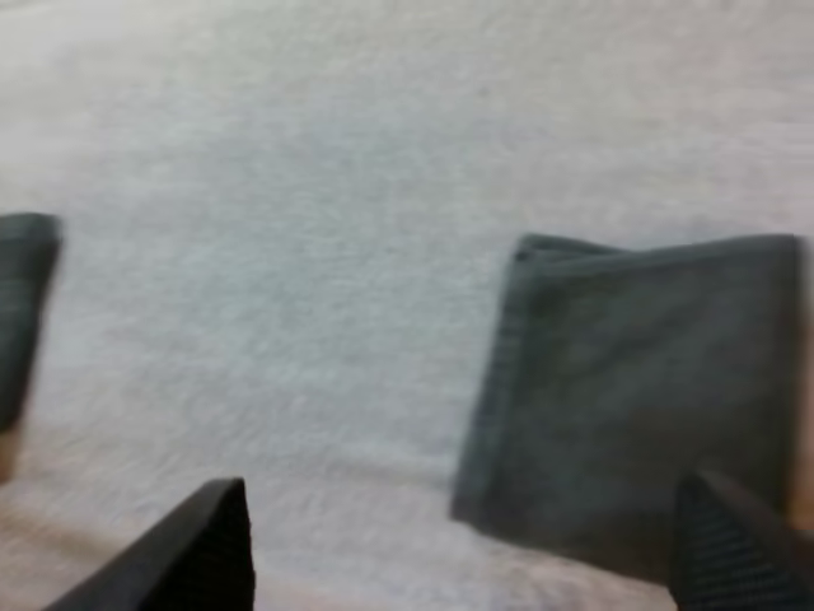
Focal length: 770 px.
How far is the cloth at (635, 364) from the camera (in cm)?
33.9
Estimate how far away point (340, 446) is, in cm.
38.6
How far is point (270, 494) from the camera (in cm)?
39.3
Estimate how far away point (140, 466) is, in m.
0.43
